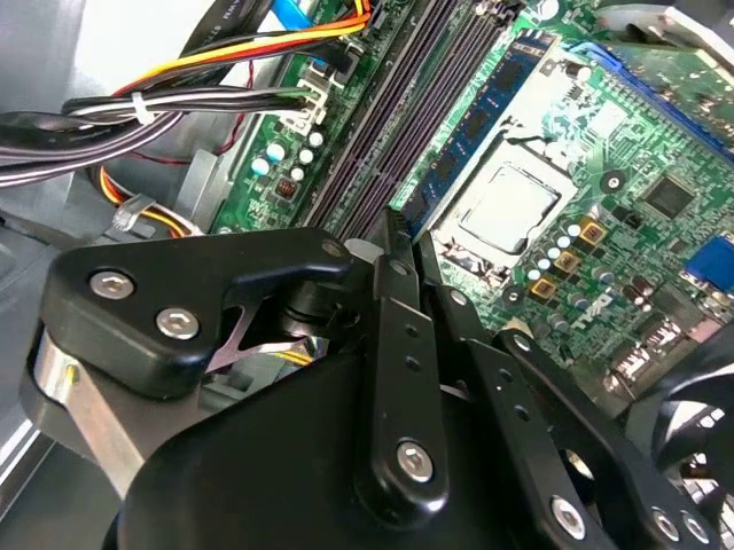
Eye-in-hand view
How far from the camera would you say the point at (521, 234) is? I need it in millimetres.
222 mm

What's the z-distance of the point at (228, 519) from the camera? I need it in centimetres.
5 cm

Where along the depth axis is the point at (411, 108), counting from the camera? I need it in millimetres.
194 mm

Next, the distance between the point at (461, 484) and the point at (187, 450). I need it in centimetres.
4 cm

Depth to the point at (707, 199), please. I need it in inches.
9 in

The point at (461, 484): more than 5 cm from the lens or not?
yes

